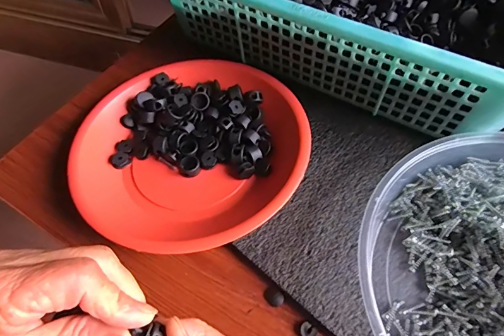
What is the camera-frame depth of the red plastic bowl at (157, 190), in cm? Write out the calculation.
Edges: (67, 159), (309, 159)
Physical span parallel to the image plane ≈ 20.6 cm
Span in the image = 309 - 67 = 242 px
Focal length ≈ 370 px
Depth = focal length × physical span / span in the image = 370 × 20.6 / 242 = 31.5 cm
